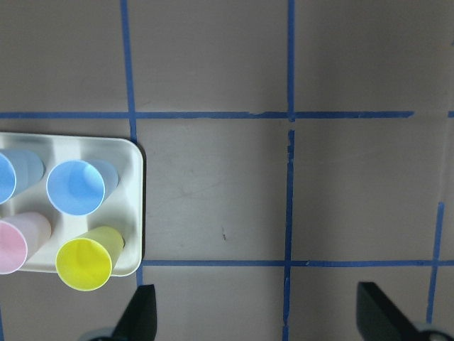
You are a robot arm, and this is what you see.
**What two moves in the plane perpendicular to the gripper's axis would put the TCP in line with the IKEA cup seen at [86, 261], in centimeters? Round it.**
23 cm left, 11 cm down

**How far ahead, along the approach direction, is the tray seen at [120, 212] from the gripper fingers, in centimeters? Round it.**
roughly 36 cm

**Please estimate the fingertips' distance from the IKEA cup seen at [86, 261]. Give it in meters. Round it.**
roughly 0.41 m

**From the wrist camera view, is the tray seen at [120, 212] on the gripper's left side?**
yes

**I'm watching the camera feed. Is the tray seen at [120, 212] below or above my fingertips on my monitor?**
above

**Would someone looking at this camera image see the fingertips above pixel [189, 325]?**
yes

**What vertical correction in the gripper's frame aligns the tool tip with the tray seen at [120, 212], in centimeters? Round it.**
5 cm down

